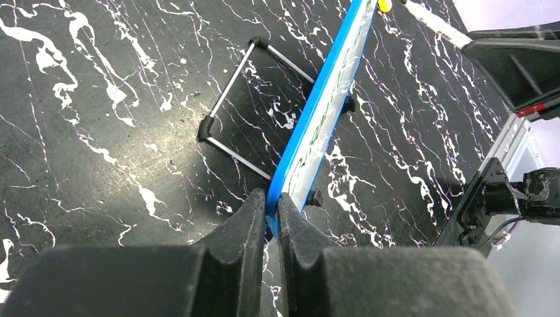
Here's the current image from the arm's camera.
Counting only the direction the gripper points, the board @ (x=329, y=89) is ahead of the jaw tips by 5.7 cm.
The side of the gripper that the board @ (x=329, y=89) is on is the right.
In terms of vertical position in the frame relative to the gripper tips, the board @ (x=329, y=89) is further up.
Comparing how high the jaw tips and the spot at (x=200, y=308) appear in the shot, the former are higher.
